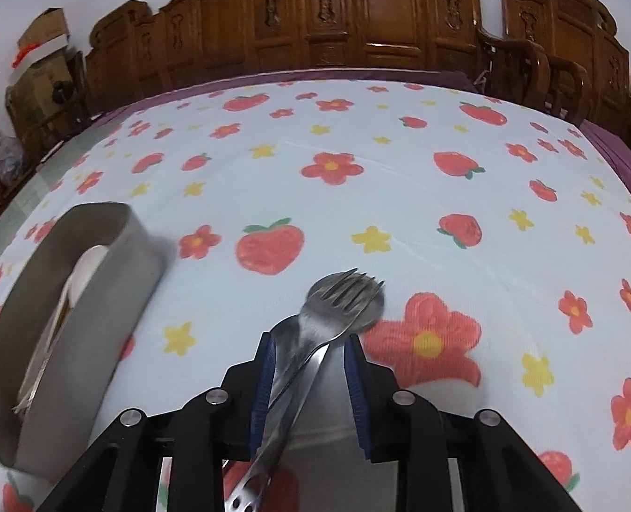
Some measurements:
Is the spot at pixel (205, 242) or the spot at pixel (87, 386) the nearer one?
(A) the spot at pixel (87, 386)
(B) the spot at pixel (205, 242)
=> A
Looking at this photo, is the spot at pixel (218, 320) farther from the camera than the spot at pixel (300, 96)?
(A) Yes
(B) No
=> B
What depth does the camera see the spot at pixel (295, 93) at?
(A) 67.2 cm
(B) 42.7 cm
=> B
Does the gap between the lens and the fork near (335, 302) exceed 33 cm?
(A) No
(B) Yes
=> A
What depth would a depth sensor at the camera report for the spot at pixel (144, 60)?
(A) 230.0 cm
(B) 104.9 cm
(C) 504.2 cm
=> B
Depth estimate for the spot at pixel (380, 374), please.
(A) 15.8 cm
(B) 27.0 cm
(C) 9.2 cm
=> C
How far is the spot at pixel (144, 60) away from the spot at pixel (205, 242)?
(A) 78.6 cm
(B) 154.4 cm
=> B
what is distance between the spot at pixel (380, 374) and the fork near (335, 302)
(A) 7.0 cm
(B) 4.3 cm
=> A
